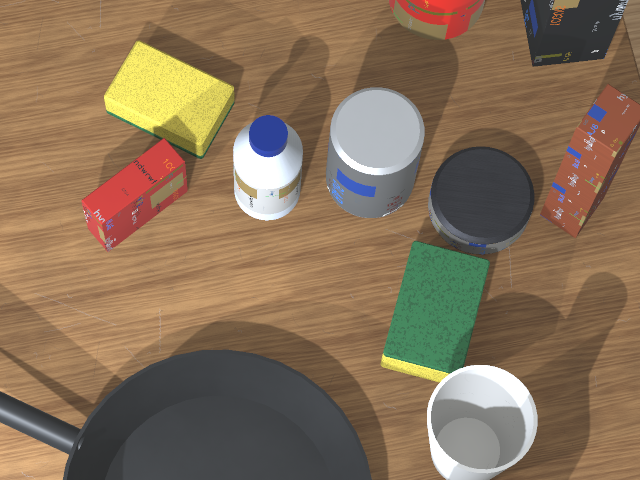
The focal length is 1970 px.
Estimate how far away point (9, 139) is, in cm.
164.5
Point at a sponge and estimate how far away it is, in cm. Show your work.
Pixel: (435, 312)
Edges: (418, 376), (452, 250)
Span in the image = sqrt((452 - 418)^2 + (376 - 250)^2) = 131 px
Physical span: about 10.5 cm
Distance = focal length * physical span / span in the image = 1970 * 10.5 / 131 = 157.9 cm
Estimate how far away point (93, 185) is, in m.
1.64
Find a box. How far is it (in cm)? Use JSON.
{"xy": [592, 160], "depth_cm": 148.5}
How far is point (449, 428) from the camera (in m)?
1.57
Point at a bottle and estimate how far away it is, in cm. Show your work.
Pixel: (267, 168)
Edges: (234, 167), (301, 167)
Span in the image = 301 - 234 = 67 px
Physical span: about 5.3 cm
Distance = focal length * physical span / span in the image = 1970 * 5.3 / 67 = 155.8 cm
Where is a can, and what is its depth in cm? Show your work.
Pixel: (374, 152)
Edges: (328, 145), (418, 160)
Span in the image = sqrt((418 - 328)^2 + (160 - 145)^2) = 91 px
Physical span: about 7.1 cm
Distance = focal length * physical span / span in the image = 1970 * 7.1 / 91 = 153.7 cm
